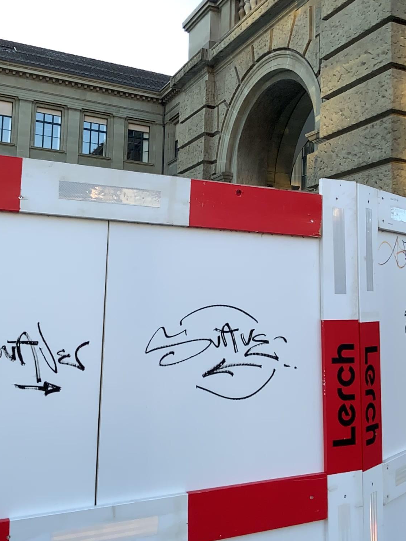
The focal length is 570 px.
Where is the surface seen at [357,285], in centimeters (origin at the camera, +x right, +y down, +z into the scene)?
(58, 5, 215)

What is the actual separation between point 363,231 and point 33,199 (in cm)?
122

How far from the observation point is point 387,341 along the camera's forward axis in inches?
89.4

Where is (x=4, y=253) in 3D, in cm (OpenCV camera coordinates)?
(-53, -5, 155)

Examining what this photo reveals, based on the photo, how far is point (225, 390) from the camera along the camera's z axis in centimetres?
182

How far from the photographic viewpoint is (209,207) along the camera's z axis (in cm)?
178

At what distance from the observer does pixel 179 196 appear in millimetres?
1742

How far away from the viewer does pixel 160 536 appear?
1.76 m

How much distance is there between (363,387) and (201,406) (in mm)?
684

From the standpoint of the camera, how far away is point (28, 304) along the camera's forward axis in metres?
1.58

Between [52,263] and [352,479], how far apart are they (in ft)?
4.17

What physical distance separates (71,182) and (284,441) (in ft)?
3.45

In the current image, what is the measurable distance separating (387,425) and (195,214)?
1.19m

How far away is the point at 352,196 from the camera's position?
2119 millimetres

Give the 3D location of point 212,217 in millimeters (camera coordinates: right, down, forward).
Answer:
(28, -164, 1781)

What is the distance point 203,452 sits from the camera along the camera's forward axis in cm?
181

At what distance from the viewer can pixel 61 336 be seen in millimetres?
1632
